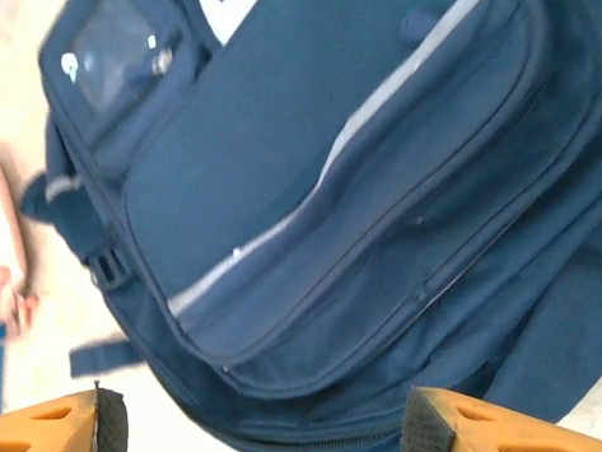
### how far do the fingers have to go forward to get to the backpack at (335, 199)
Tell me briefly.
The backpack at (335, 199): 5.0 inches.

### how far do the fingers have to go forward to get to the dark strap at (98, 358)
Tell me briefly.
The dark strap at (98, 358): 10.5 inches.

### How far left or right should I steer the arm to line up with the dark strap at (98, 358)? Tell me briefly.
Best guess: 5.7 inches left.

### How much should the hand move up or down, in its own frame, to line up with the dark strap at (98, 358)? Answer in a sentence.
Move 8.3 inches down.

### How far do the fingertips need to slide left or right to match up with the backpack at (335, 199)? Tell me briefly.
1.1 inches right or so.

